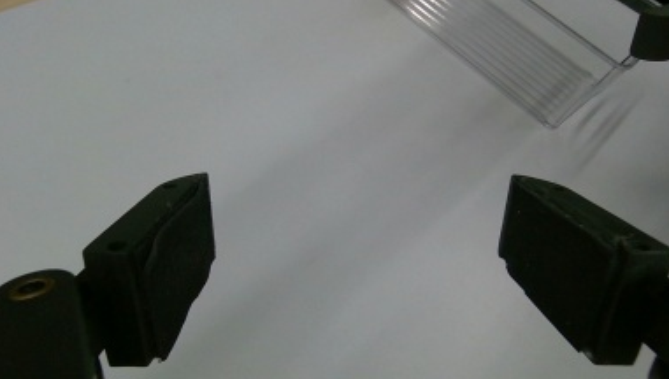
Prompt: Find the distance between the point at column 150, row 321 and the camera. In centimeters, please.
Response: 7.1 centimeters.

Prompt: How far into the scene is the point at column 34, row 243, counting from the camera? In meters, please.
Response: 0.213 meters.

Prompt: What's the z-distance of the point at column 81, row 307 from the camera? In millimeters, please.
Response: 61 millimeters.

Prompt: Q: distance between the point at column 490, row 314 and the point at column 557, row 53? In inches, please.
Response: 10.9 inches.

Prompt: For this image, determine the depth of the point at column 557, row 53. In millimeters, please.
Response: 372 millimeters.

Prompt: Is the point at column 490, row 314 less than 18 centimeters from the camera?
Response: No.

